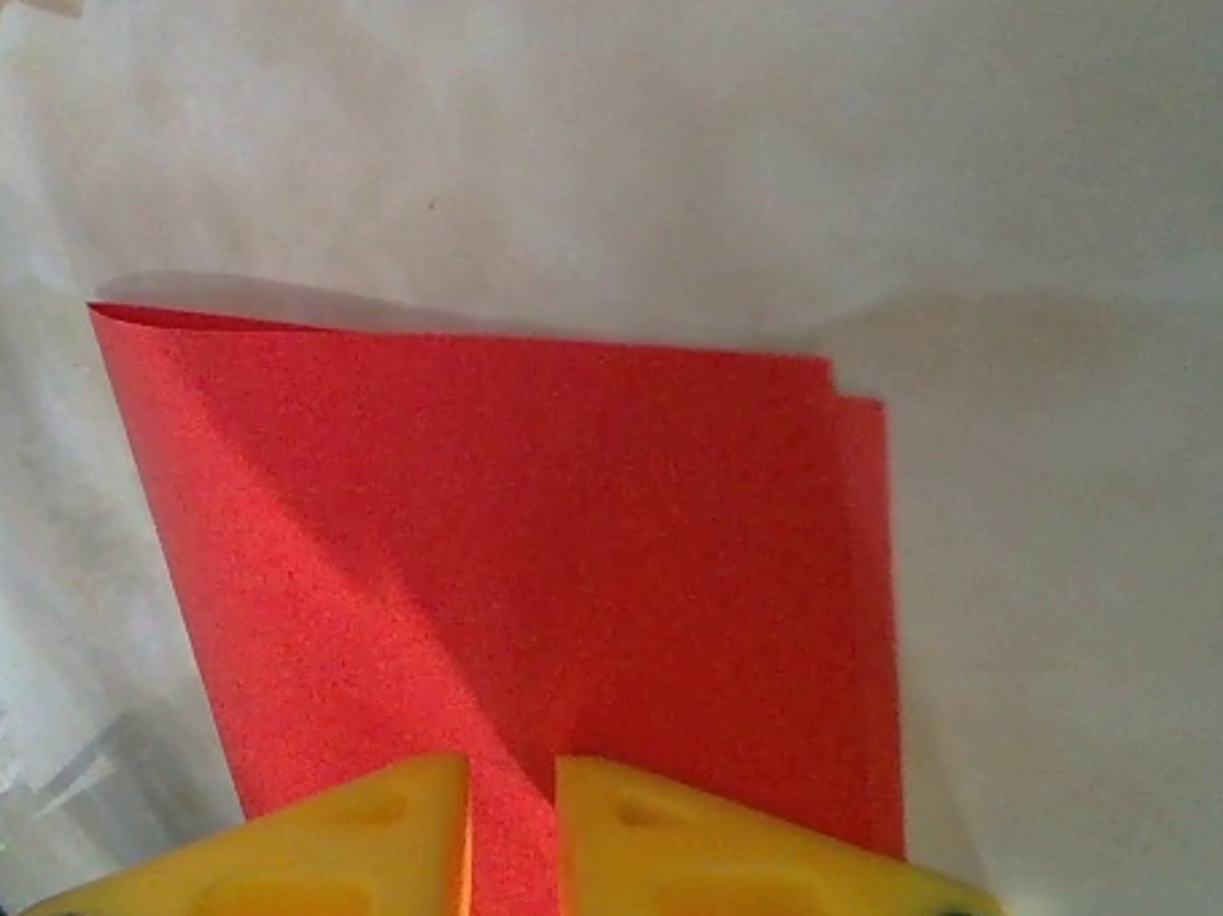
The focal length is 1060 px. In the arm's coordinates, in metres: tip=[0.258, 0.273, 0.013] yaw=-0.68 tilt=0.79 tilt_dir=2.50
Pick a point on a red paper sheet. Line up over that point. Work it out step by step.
Red paper sheet: pixel (505, 550)
Spot straight below the gripper: (535, 797)
Error right in the picture: about -0.004 m
Error up in the picture: about 0.025 m
Picture right, in the arm's axes = (cos(yaw), sin(yaw)) = (cos(-0.68), sin(-0.68)) = (0.778, -0.629)
Picture up, in the arm's axes = (-sin(yaw), cos(yaw)) = (0.629, 0.778)
Move = error right * picture right + error up * picture up = -0.004 * (0.778, -0.629) + 0.025 * (0.629, 0.778) = (0.013, 0.022) m
Goal = tip + move = (0.258, 0.273) + (0.013, 0.022) = (0.271, 0.295) m
Length of the move = sqrt(0.013^2 + 0.022^2) = 0.026 m
Lined up to begin with (within 0.02 m)? 0.026 >= 0.02, so no
